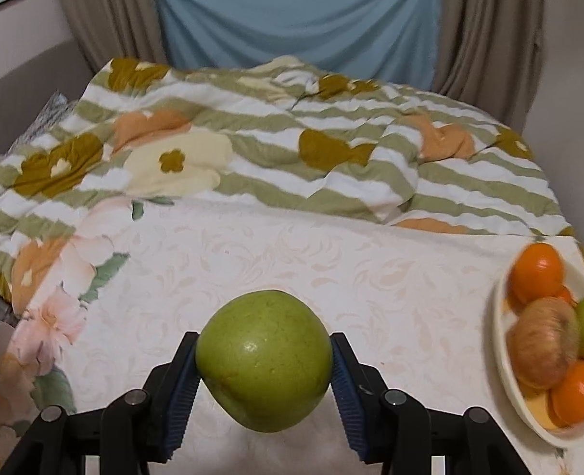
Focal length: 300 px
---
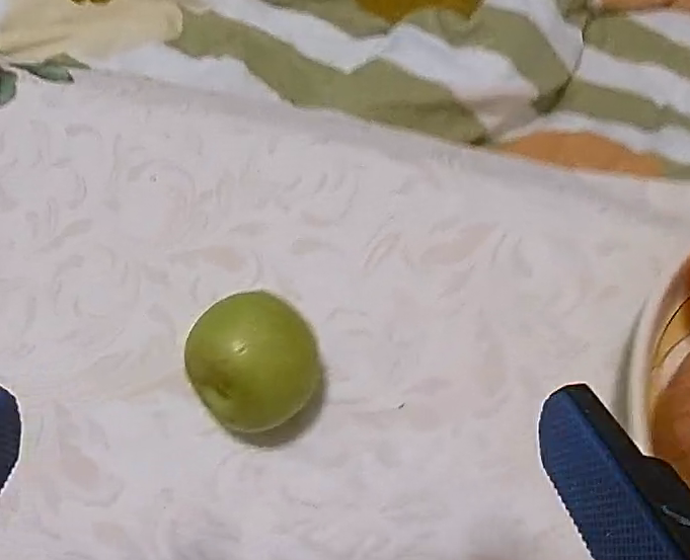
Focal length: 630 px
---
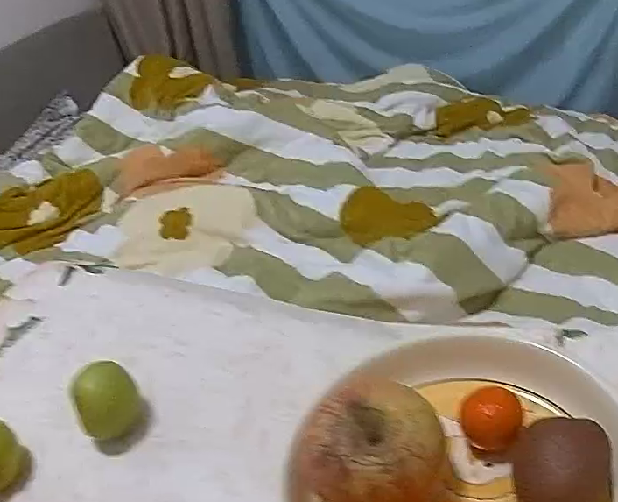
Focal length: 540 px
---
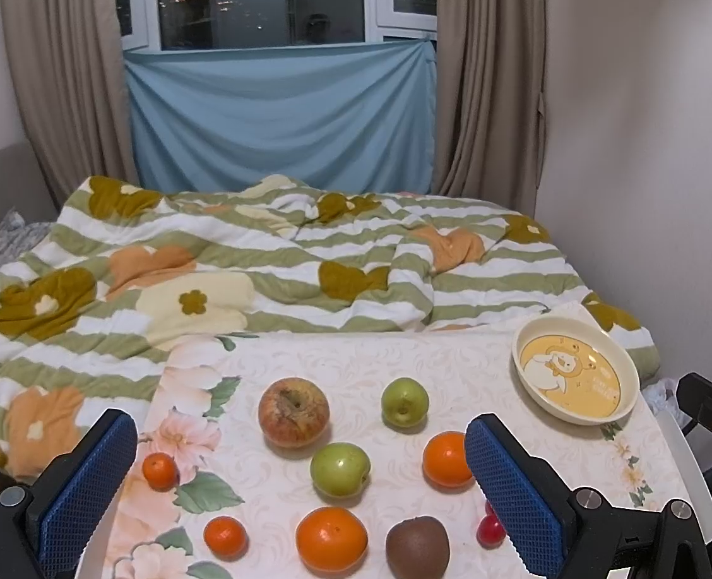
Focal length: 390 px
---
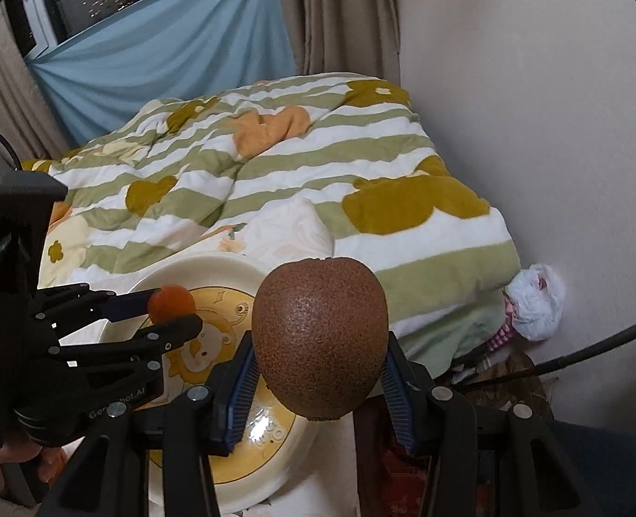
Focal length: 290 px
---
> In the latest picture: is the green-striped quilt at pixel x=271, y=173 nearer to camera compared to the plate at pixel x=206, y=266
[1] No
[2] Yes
[1]
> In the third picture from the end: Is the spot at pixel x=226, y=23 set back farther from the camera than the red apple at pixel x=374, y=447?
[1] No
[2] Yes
[2]
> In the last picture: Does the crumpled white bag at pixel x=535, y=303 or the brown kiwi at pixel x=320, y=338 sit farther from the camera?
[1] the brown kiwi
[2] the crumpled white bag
[2]
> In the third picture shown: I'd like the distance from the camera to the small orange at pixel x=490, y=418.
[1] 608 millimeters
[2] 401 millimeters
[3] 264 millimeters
[3]
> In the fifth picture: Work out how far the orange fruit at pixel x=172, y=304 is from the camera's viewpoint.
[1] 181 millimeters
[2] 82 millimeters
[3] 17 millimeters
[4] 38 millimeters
[1]
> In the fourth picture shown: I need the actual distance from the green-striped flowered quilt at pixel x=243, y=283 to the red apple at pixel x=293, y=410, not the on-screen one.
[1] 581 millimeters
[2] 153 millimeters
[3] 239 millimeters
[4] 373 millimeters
[1]
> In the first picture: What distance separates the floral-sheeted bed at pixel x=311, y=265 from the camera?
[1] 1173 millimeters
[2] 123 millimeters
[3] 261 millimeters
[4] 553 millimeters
[3]
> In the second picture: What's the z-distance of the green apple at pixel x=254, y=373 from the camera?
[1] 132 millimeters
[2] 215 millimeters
[2]
